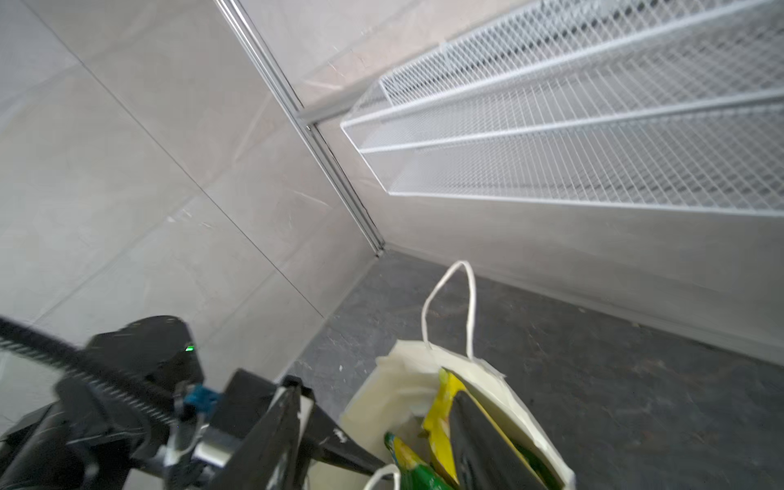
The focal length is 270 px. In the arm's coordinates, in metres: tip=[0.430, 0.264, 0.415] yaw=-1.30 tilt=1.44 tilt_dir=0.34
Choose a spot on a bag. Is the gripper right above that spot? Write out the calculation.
Bag: pixel (390, 404)
Going straight down, the gripper lands: below the picture
Gap right in the picture ≈ -0.086 m
Gap up in the picture ≈ 0.114 m
Picture right, in the arm's axes = (cos(yaw), sin(yaw)) = (cos(-1.30), sin(-1.30)) = (0.267, -0.964)
Picture up, in the arm's axes = (-sin(yaw), cos(yaw)) = (0.964, 0.267)
Move = gap right * picture right + gap up * picture up = -0.086 * (0.267, -0.964) + 0.114 * (0.964, 0.267) = (0.087, 0.113) m
Target = tip + move = (0.430, 0.264) + (0.087, 0.113) = (0.517, 0.377) m
Length of the move = sqrt(0.087^2 + 0.113^2) = 0.143 m
Lined up (within 0.02 m)? 0.143 >= 0.02, so no
